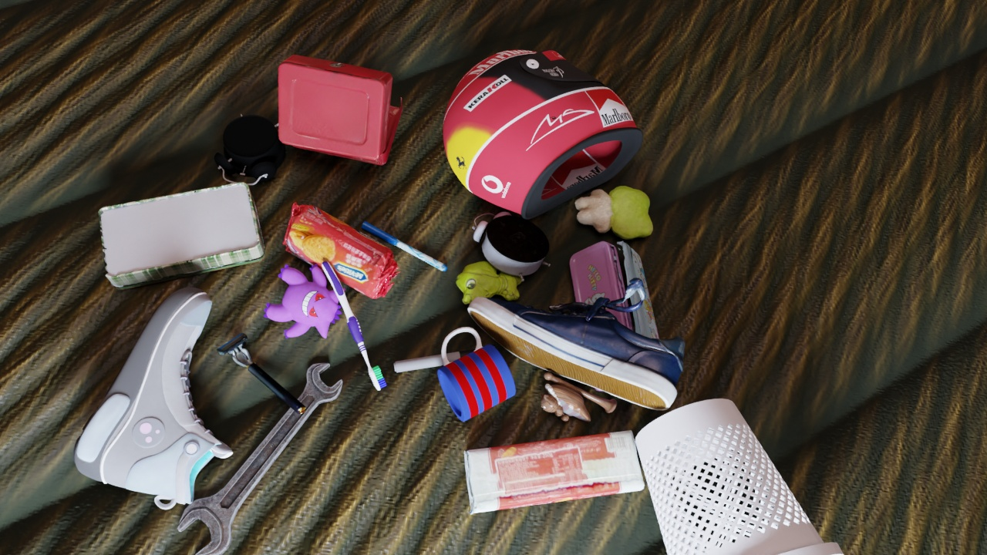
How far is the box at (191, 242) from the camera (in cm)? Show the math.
Edge pixels: (102, 250), (259, 221)
Actual span ~ 22.0 cm
Span in pixels = sqrt((259 - 102)**2 + (250 - 221)**2) = 160 px
Focal length ~ 710 px
Depth = focal length * actual span / span in pixels = 710 * 22.0 / 160 = 97.6 cm
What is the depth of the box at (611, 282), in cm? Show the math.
Edge pixels: (622, 241), (622, 324)
Actual span ~ 11.9 cm
Span in pixels = 324 - 241 = 83 px
Depth = focal length * actual span / span in pixels = 710 * 11.9 / 83 = 101.8 cm
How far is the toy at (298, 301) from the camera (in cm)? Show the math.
Edge pixels: (264, 311), (341, 311)
Actual span ~ 10.3 cm
Span in pixels = 341 - 264 = 77 px
Depth = focal length * actual span / span in pixels = 710 * 10.3 / 77 = 95.0 cm
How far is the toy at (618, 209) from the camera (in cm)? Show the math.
Edge pixels: (574, 204), (650, 204)
Actual span ~ 11.6 cm
Span in pixels = 650 - 574 = 76 px
Depth = focal length * actual span / span in pixels = 710 * 11.6 / 76 = 108.4 cm
